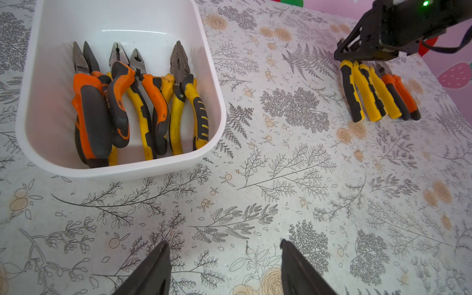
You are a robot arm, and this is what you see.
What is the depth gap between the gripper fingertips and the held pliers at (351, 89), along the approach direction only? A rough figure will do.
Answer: About 10 in, forward only.
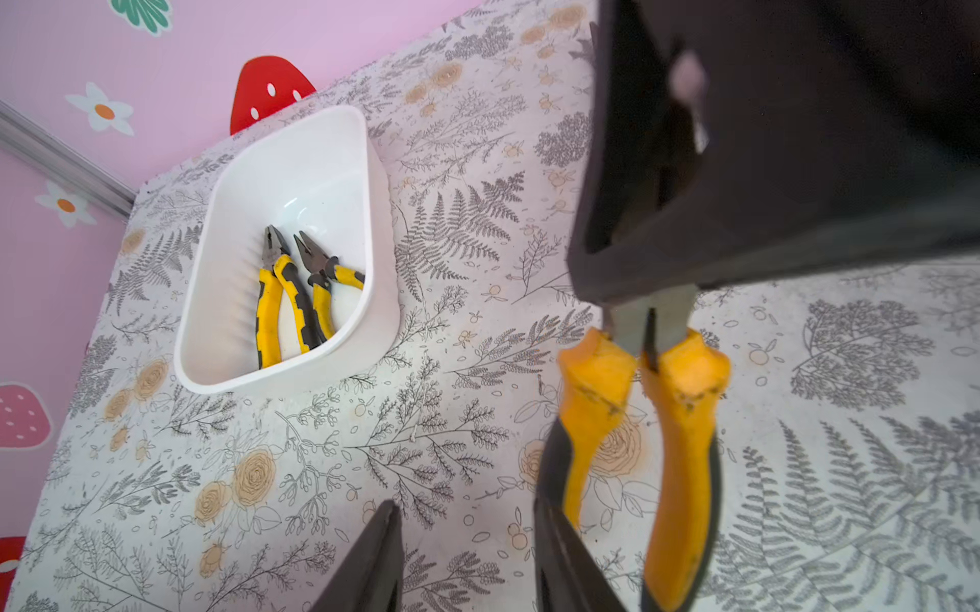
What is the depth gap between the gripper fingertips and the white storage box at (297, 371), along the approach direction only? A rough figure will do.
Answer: About 5 in, forward only.
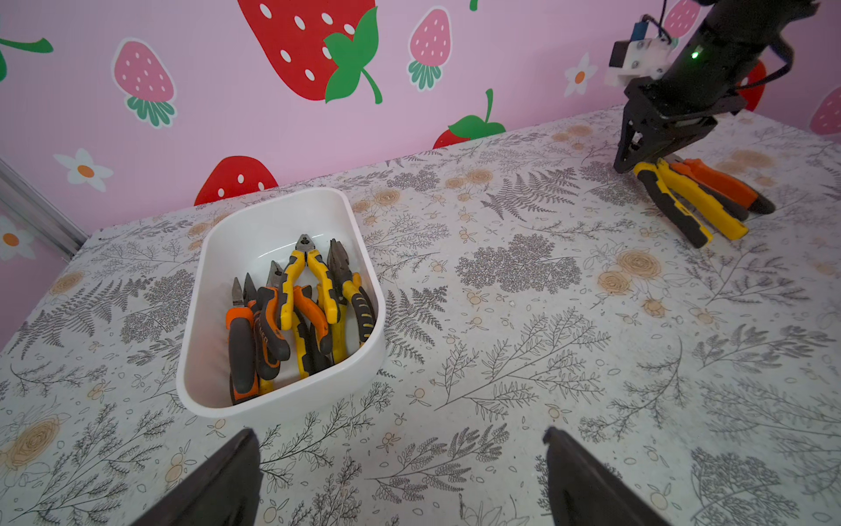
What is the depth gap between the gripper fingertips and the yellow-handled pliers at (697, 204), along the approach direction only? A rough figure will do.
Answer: About 11 in, forward only.
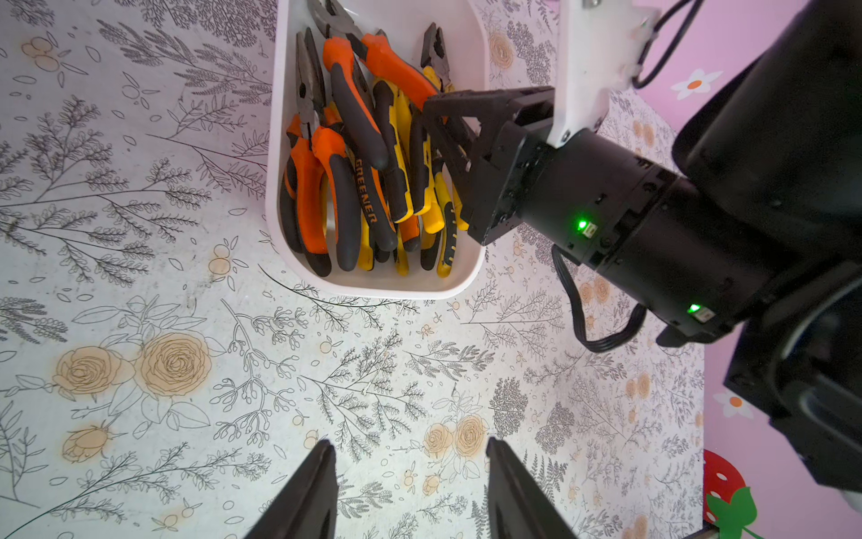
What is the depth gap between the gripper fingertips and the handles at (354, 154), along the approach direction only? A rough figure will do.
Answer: About 7 in, forward only.
